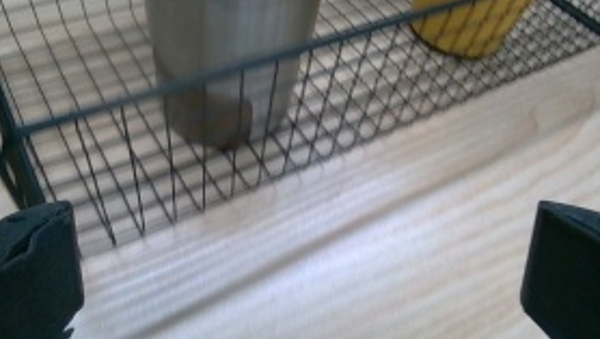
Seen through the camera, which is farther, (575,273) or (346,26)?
(346,26)

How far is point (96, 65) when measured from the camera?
0.240 metres

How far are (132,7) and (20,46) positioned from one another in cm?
6.8

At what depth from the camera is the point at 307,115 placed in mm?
245

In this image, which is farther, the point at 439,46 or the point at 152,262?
the point at 439,46

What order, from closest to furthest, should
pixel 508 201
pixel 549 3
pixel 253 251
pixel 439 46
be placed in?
pixel 253 251 → pixel 508 201 → pixel 439 46 → pixel 549 3

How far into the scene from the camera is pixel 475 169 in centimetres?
24.2

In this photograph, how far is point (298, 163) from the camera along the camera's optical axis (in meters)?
0.225

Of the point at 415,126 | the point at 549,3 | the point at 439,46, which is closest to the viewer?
the point at 415,126

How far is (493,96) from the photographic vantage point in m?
0.280

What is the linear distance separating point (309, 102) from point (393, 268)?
0.099 m

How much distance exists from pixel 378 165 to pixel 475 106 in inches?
3.06

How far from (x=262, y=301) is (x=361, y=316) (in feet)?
0.129

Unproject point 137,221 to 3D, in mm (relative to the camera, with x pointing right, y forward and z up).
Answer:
(-69, 191, -22)

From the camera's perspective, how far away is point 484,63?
0.297 meters

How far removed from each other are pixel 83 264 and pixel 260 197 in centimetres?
7.9

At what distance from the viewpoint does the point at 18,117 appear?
0.692ft

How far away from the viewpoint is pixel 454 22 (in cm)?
27.6

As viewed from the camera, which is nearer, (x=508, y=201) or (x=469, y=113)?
(x=508, y=201)

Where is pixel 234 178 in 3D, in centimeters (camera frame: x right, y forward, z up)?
(-3.0, 21.3, -0.4)

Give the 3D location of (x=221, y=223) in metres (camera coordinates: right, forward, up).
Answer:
(-0.034, 0.198, -0.023)

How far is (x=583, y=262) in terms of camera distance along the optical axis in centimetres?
7.9
